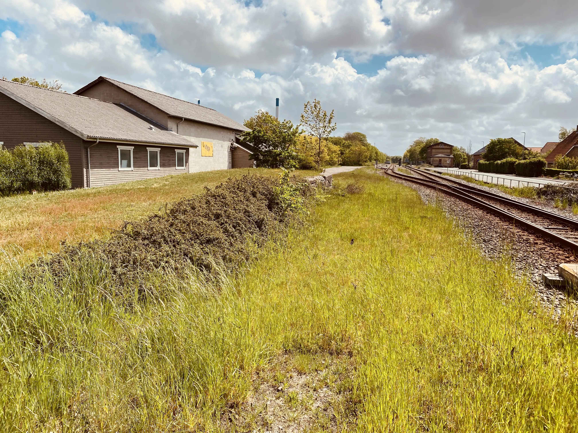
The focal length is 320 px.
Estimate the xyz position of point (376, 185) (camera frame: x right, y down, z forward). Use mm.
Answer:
(6639, -2368, 24547)

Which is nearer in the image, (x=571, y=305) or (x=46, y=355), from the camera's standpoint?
(x=46, y=355)

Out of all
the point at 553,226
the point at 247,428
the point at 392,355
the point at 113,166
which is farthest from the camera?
the point at 113,166

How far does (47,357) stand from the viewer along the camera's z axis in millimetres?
3143

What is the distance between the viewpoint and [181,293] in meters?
4.08

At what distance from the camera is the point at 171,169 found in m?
27.6

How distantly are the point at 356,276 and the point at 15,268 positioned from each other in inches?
200

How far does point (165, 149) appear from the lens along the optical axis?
26.7 m

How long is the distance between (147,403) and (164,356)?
1.42 ft

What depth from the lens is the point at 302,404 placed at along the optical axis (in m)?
2.84

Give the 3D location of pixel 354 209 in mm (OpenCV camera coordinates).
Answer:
(2601, -264, 12875)

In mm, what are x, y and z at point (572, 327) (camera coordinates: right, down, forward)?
(3370, 1318, 3865)

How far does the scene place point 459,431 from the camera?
93.3 inches

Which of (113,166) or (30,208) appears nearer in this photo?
(30,208)

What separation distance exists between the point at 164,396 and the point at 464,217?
40.5ft

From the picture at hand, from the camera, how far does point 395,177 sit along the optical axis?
39250 mm

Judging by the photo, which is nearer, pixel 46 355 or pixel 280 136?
pixel 46 355

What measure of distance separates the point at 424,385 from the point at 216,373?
183cm

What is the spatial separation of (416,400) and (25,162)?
20.0 m

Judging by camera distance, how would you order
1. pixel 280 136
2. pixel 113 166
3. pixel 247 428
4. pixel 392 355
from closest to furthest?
pixel 247 428 → pixel 392 355 → pixel 113 166 → pixel 280 136

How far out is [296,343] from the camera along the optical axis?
3.72 metres

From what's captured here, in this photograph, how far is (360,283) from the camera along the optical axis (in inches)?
207

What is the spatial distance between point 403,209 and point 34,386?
12.9 metres
